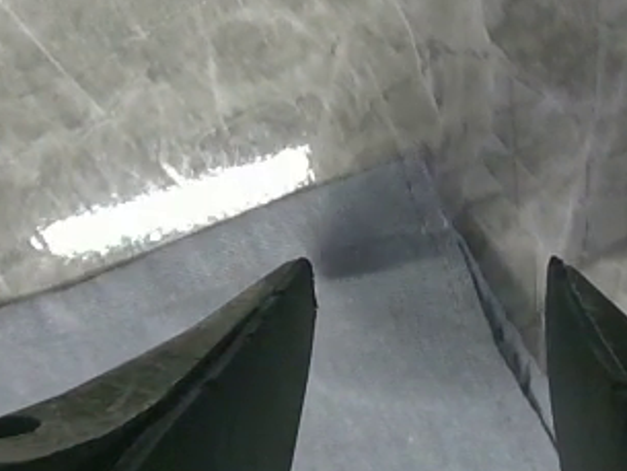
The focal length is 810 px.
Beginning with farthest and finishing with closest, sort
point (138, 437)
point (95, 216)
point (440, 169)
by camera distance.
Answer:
point (95, 216) → point (440, 169) → point (138, 437)

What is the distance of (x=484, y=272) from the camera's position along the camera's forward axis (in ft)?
0.515

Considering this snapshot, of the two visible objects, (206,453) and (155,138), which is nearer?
(206,453)

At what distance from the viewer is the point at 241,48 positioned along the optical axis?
14.3 cm

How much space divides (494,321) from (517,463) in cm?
4.1

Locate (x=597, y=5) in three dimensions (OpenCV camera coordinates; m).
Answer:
(0.046, -0.038, 0.125)

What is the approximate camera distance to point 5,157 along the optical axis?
16.5 centimetres

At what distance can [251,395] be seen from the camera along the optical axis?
0.358 feet

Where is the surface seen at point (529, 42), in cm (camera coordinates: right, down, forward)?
(3.6, -3.3, 13.1)

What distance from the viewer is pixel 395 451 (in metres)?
0.187

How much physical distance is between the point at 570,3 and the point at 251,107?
0.059 metres

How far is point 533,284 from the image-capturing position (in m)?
0.156

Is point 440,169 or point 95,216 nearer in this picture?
point 440,169

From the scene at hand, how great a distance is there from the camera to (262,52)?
5.61 inches

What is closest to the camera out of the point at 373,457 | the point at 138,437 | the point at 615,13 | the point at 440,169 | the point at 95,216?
the point at 138,437

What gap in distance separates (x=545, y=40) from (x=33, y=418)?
9.4 cm

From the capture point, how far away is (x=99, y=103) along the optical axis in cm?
15.5

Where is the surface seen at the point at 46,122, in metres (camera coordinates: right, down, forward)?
(-0.049, -0.021, 0.159)

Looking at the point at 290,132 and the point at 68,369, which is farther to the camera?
the point at 68,369

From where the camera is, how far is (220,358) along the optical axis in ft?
0.331

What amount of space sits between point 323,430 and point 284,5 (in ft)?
0.318

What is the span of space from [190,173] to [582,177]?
0.074 m
